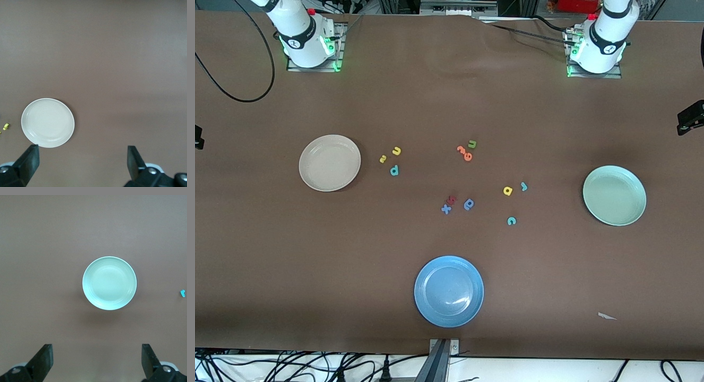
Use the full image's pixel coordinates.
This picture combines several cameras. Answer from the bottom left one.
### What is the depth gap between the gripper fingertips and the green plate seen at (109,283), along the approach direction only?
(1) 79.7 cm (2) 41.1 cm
(2)

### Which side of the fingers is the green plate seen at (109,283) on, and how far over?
right 1.7 cm

